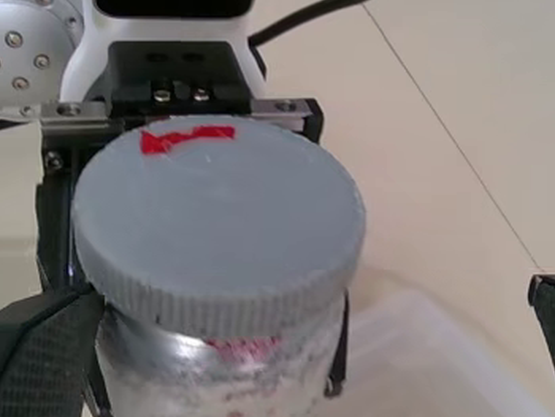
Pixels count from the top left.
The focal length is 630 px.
What's the distance to the round grey ribbed lid seen at (221, 227) from the camera position in centimetres?
About 9.6 centimeters
Could you tell me the width of the round grey ribbed lid seen at (221, 227) in centimetres?
About 4.5 centimeters
